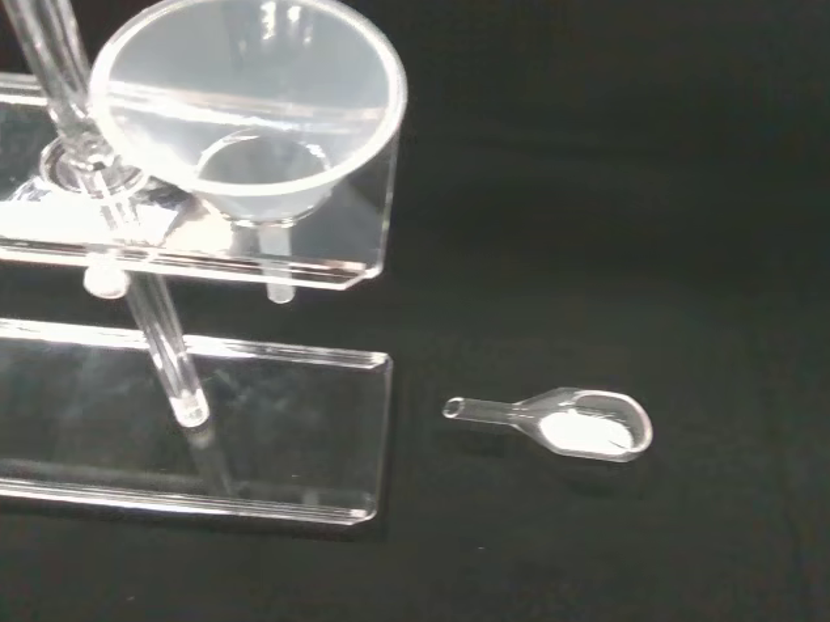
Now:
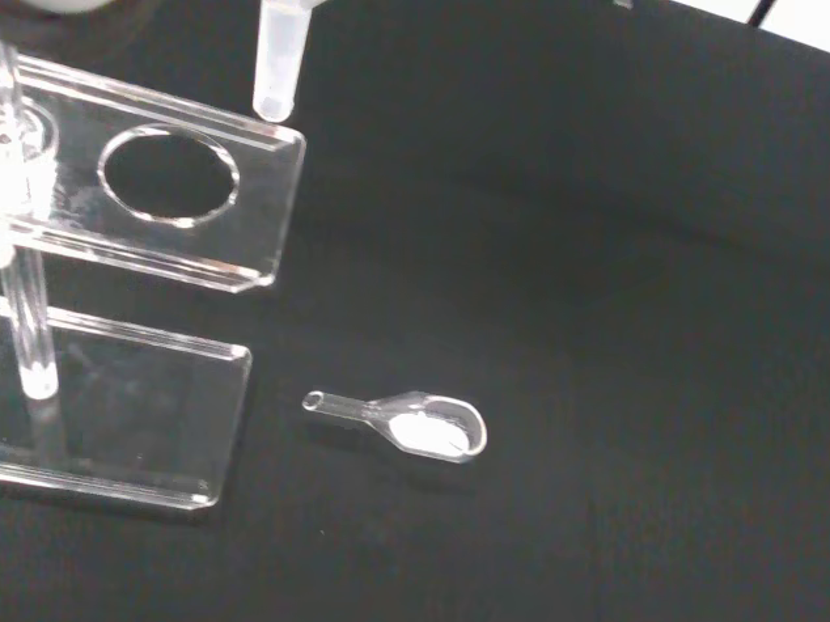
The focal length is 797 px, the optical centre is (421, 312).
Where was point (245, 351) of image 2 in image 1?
[385, 357]
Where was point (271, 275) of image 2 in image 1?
[378, 265]
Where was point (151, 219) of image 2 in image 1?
[252, 225]
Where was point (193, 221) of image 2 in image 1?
[293, 221]
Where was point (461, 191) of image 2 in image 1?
[594, 161]
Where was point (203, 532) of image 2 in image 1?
[364, 546]
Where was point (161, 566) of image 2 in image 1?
[326, 584]
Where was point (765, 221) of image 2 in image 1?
out of view
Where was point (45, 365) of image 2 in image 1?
[192, 393]
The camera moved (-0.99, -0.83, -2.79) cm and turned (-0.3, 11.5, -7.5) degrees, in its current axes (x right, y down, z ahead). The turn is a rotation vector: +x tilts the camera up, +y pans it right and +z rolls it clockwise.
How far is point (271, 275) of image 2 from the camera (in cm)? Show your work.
Match in image 1: (378, 265)
Lens distortion: small
With the camera's turn undone = (378, 265) rotated by (0.3, -11.5, 7.5) degrees = (221, 243)
Disparity in x = 221 - 271 = -50 px
Pixels from centre = 221 - 421 = -200 px
Depth = (focal length · move right - pixels from centre · move ahead) / disparity = (797 · (-0.99) - (-200) · (-2.79)) / (-50) = (-789.03 - 558) / (-50) = -1347.03 / (-50) = 26.9 cm
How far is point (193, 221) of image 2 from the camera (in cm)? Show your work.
Match in image 1: (293, 221)
Lens distortion: small
With the camera's turn undone = (293, 221) rotated by (0.3, -11.5, 7.5) degrees = (136, 184)
Disparity in x = 136 - 193 = -57 px
Pixels from centre = 136 - 421 = -285 px
Depth = (focal length · move right - pixels from centre · move ahead) / disparity = (797 · (-0.99) - (-285) · (-2.79)) / (-57) = (-789.03 - 795.15) / (-57) = -1584.18 / (-57) = 27.8 cm
